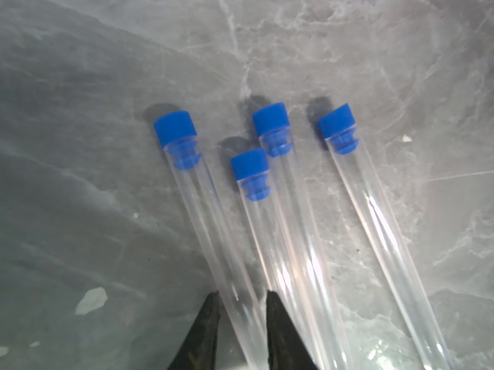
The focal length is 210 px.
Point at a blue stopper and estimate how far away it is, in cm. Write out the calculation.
Pixel: (250, 165)
Edges: (246, 152), (260, 199)
Span in pixels = √((260 - 246)² + (199 - 152)²) = 49 px
Physical span ≈ 2.1 cm
Distance = focal length × physical span / span in pixels = 210 × 2.1 / 49 = 9.0 cm
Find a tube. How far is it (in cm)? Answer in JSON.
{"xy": [422, 327], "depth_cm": 12.3}
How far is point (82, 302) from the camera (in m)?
0.089
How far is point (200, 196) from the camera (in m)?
0.098
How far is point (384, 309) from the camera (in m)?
0.118
